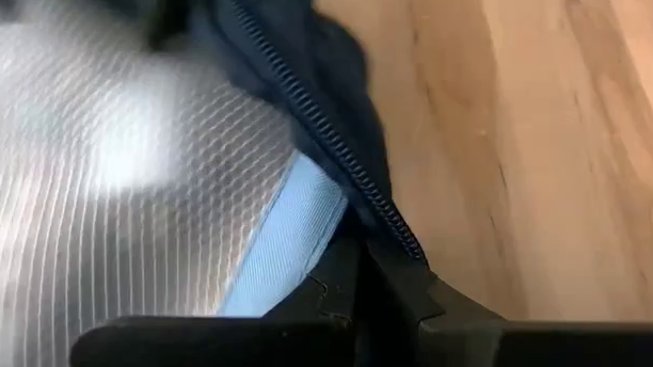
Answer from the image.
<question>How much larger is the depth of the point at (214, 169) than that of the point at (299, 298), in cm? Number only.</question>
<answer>5.7</answer>
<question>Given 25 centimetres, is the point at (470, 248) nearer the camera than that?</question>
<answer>yes</answer>
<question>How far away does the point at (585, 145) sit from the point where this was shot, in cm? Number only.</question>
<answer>12.5</answer>
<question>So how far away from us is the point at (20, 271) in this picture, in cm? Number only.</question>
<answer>11.9</answer>
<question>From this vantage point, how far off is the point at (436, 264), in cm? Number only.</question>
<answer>12.2</answer>
